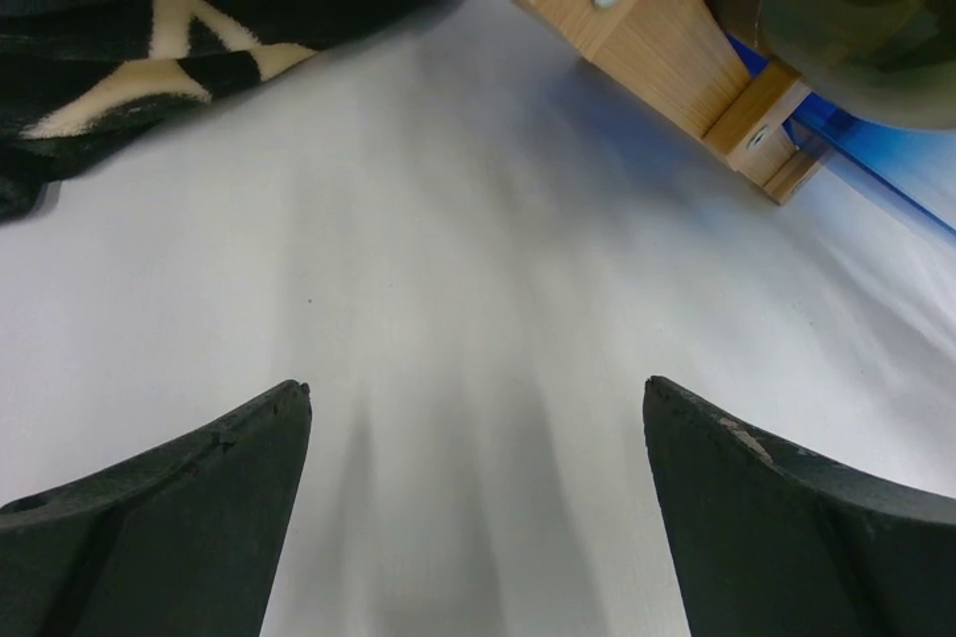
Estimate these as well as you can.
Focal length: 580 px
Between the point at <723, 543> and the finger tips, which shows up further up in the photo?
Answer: In the photo, the finger tips appear further up.
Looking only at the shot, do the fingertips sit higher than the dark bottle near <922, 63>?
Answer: No.
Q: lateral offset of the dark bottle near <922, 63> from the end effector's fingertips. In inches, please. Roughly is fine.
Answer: Close to 3 in right.
